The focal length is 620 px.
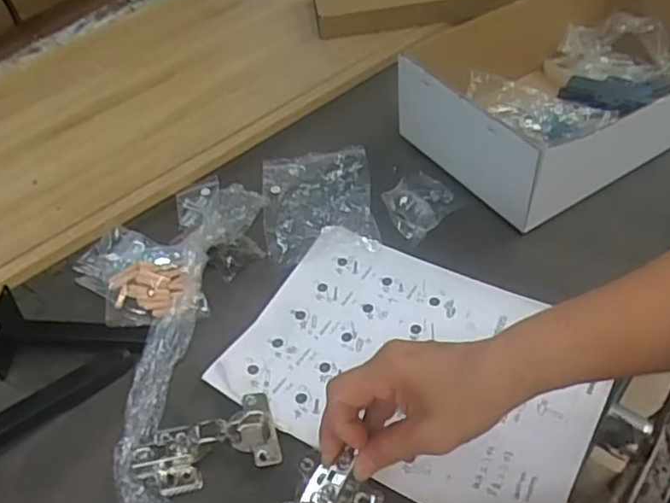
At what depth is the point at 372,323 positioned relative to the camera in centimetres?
55.3

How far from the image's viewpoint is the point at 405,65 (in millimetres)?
641

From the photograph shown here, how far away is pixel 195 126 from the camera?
2.461 ft

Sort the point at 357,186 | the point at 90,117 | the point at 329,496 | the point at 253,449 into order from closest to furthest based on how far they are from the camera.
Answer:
the point at 329,496 < the point at 253,449 < the point at 357,186 < the point at 90,117

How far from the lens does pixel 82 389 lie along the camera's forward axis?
514mm

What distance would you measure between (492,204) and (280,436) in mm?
316

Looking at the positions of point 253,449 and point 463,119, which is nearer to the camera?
point 253,449

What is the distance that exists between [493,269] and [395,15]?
0.44 metres

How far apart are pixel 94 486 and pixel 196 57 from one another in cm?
57.9

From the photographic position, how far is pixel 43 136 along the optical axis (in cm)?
76.1

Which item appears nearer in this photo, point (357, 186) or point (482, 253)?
point (482, 253)

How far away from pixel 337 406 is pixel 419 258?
26.4 cm

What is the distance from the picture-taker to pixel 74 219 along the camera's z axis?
66.3 cm

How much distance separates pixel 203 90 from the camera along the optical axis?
2.604 feet

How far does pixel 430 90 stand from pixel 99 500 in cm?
46.9

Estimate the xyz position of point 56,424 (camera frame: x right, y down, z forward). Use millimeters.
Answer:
(-230, 144, 511)

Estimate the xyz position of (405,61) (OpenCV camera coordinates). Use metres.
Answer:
(0.073, -0.196, 0.637)

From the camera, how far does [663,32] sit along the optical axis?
0.77 m

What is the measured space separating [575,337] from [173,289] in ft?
1.18

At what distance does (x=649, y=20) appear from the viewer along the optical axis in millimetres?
767

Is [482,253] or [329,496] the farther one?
[482,253]

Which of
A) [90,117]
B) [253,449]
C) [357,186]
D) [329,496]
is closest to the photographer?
[329,496]

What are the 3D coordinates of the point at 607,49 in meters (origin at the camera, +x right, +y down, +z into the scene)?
(0.350, -0.260, 0.800)
